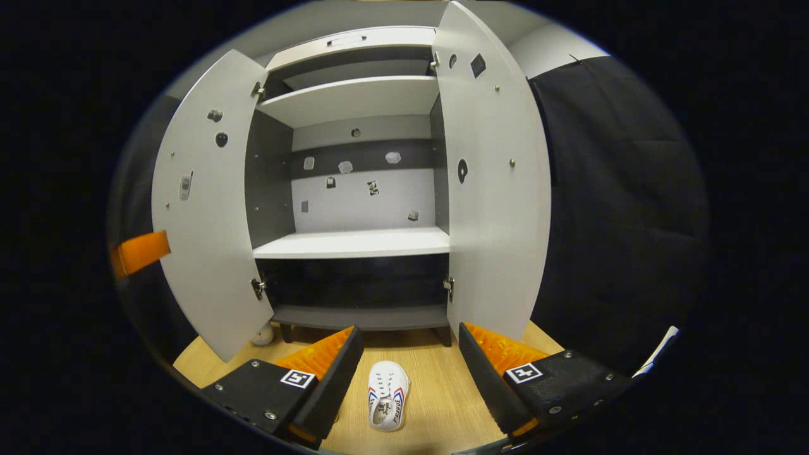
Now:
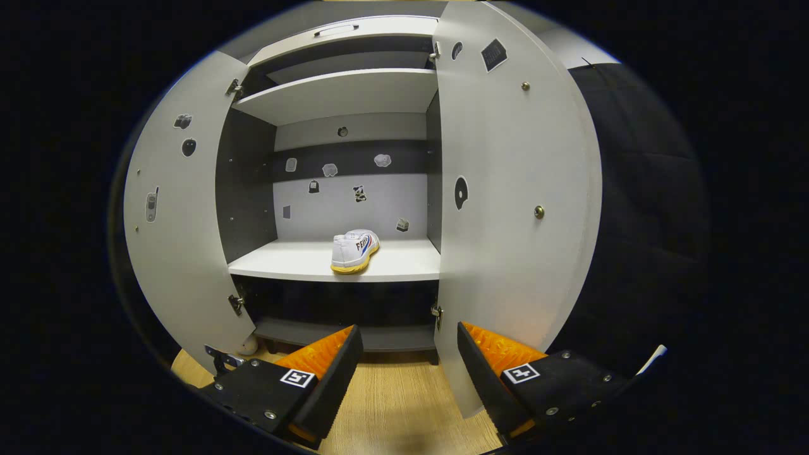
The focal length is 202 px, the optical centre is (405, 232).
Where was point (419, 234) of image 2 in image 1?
[428, 223]
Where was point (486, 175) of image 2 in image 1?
[479, 153]
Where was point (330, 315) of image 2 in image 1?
[345, 299]
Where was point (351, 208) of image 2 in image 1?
[365, 201]
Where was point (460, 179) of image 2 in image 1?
[461, 160]
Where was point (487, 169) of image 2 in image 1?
[479, 148]
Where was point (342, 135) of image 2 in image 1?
[356, 136]
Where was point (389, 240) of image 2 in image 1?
[400, 228]
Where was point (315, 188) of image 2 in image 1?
[331, 184]
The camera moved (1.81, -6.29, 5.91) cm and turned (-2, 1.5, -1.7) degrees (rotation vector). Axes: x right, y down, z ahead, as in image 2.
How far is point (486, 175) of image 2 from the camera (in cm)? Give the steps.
Same point in image 1: (479, 153)
Lens distortion: too large to triangulate
Estimated depth ≈ 17.7 cm
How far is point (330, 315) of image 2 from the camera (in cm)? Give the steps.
Same point in image 1: (345, 299)
Lens distortion: too large to triangulate
Estimated depth ≈ 50.9 cm
